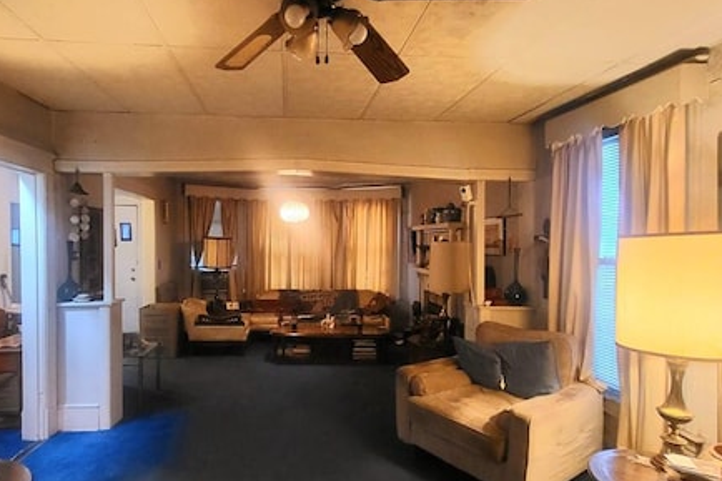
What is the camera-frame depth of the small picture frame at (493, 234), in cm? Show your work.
Opposite edges: (495, 217), (494, 255)
Real size across the line of sight: about 37.7 cm
Size in pixels = sqrt((495 - 494)^2 + (255 - 217)^2) = 38 px
Focal length: about 440 px
Depth = focal length * real size / size in pixels = 440 * 37.7 / 38 = 436.5 cm
